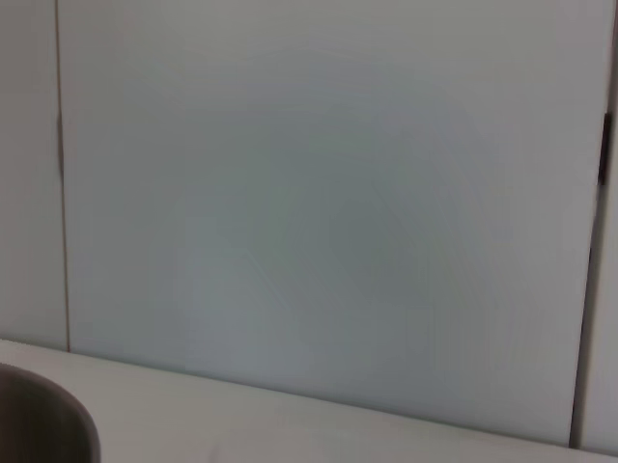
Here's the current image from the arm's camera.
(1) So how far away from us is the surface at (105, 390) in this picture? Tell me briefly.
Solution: Its depth is about 17.6 inches.
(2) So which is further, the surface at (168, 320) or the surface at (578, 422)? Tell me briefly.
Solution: The surface at (168, 320) is further.
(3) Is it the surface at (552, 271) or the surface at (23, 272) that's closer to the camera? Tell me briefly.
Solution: The surface at (552, 271) is closer.
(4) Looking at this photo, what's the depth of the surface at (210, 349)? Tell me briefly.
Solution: The depth is 18.6 inches.
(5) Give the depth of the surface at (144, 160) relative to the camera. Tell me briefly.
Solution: Estimated at 18.0 inches.
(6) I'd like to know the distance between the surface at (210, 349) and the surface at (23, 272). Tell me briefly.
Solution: The distance is about 7.5 inches.
